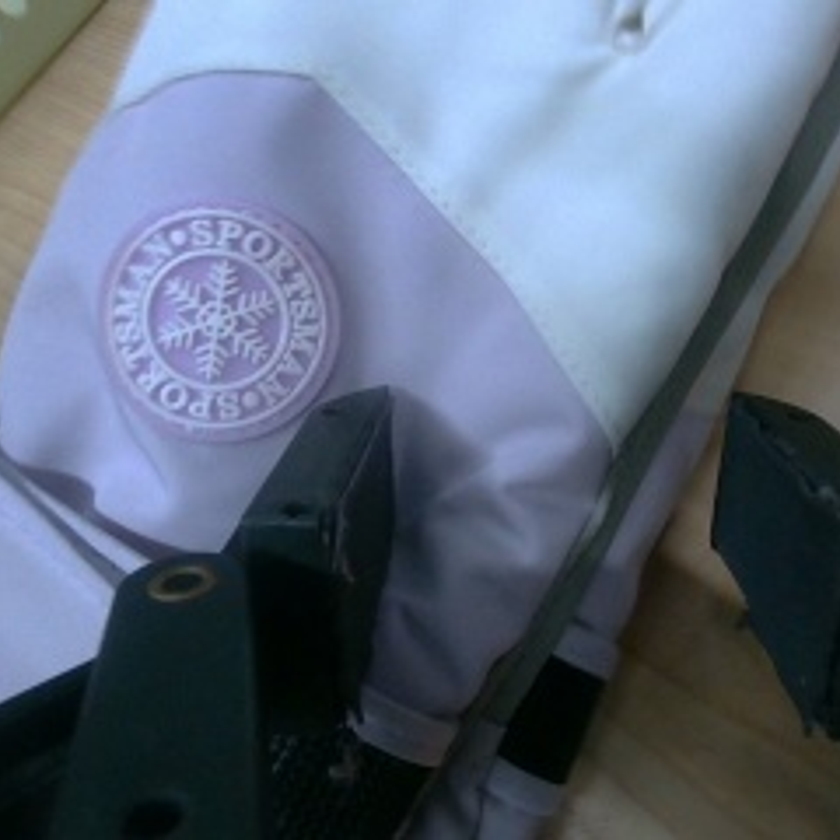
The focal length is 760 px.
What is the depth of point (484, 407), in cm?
9.6
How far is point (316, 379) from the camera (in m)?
0.097
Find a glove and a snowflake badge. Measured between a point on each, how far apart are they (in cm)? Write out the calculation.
Glove: pixel (442, 211), depth ≈ 9.6 cm
Snowflake badge: pixel (218, 320), depth ≈ 9.5 cm
Gap in the image plane ≈ 3.1 cm
Depth gap = 9.6 - 9.5 = 0.1 cm
Total distance = √(gap in the image plane² + depth gap²) = √(3.1² + 0.1²) = 3.1 cm
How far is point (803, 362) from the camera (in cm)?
13.5
